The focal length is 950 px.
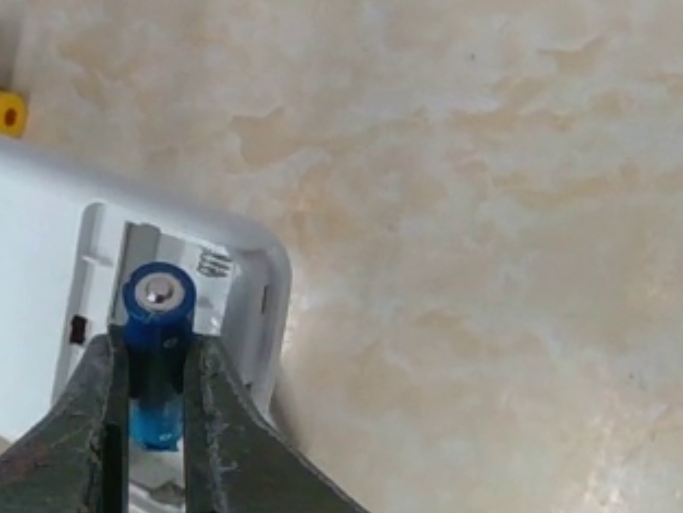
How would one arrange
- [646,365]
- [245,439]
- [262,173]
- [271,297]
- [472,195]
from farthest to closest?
[262,173] > [472,195] > [646,365] > [271,297] > [245,439]

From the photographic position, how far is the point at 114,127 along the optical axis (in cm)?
50.6

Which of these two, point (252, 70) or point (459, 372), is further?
point (252, 70)

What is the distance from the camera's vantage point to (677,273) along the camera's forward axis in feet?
1.33

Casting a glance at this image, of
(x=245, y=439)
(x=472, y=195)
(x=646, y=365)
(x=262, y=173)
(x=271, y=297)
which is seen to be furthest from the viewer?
(x=262, y=173)

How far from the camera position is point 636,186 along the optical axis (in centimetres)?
41.2

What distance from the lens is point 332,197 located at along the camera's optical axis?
0.46m

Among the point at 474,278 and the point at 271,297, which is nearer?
the point at 271,297

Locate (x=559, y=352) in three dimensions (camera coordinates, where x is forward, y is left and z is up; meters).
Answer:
(0.420, -0.090, -0.040)

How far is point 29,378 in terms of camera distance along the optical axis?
16.4cm

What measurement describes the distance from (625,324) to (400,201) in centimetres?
10.9

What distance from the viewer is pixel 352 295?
45.4 cm

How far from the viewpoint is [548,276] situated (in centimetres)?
42.3

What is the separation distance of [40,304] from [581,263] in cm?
29.9

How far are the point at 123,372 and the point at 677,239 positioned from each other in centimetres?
32.6

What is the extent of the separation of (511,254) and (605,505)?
110 millimetres

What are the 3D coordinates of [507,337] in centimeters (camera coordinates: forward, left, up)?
(42.8, -7.0, -3.5)

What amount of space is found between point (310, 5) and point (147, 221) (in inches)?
13.26

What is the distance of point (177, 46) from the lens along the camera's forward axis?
493mm

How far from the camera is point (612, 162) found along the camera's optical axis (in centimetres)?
41.5

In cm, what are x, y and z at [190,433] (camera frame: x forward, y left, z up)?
(10.4, 1.7, -2.0)

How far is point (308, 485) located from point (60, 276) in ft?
0.28

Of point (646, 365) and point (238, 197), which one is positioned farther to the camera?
point (238, 197)
